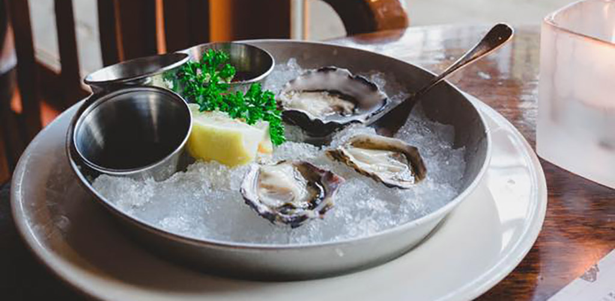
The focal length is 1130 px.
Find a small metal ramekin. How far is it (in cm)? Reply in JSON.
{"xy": [131, 133], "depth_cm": 65.2}
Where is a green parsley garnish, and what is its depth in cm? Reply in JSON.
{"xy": [219, 95], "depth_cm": 66.1}
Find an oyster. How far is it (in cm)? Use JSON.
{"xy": [330, 100], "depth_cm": 73.1}
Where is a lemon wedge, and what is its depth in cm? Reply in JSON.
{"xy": [226, 138], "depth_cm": 62.5}
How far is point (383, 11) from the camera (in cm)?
87.5
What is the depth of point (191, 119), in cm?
63.1
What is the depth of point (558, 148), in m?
0.68
